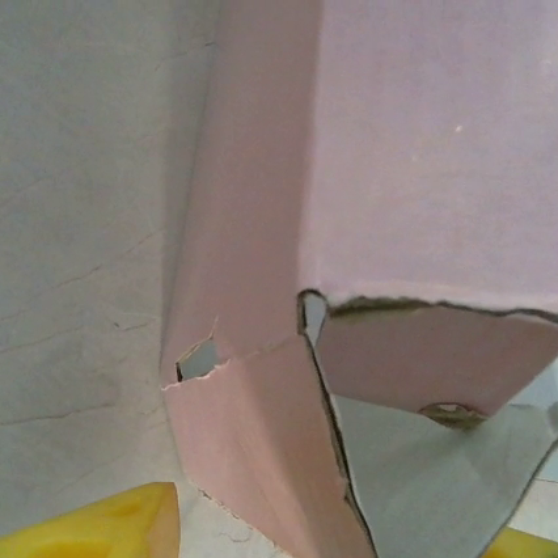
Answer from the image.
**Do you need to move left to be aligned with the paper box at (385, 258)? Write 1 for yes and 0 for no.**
0

